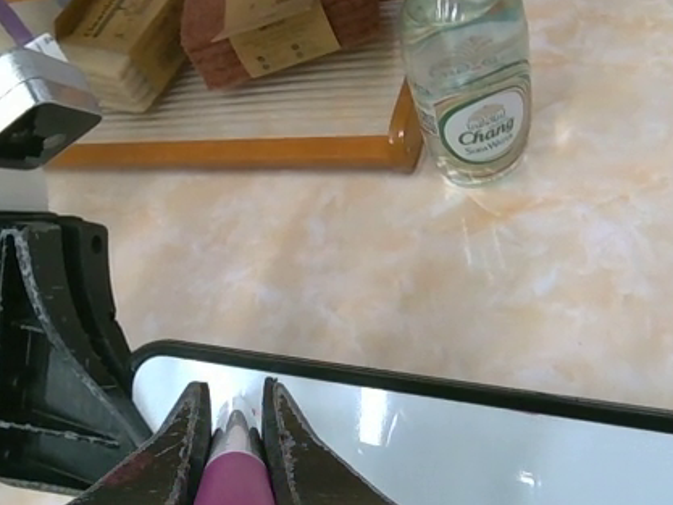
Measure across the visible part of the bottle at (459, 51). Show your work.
True size ≈ 6.6 cm
Edges: (401, 51), (528, 51)
Apparent size = 528 − 401 = 127 px
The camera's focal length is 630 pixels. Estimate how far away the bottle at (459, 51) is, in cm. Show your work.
Depth = focal length × true size ÷ apparent size = 630 × 6.6 ÷ 127 = 32.7 cm
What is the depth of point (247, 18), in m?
0.469
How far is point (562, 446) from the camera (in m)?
0.181
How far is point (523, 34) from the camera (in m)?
0.326
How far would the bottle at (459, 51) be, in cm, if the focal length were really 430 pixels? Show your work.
Depth = focal length × true size ÷ apparent size = 430 × 6.6 ÷ 127 = 22.3 cm
